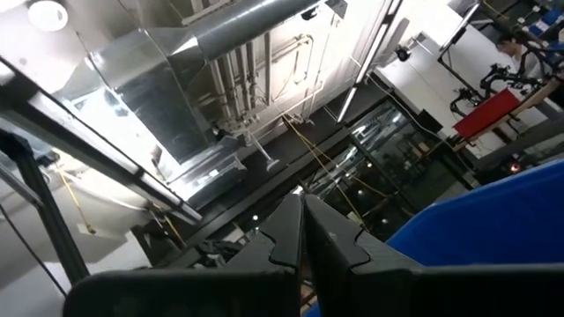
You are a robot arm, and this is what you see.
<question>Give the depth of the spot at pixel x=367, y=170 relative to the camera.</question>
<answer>18.3 ft.</answer>
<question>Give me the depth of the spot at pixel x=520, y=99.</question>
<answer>10.9 ft.</answer>
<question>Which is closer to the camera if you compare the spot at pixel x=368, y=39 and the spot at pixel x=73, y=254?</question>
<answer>The spot at pixel x=73, y=254.</answer>
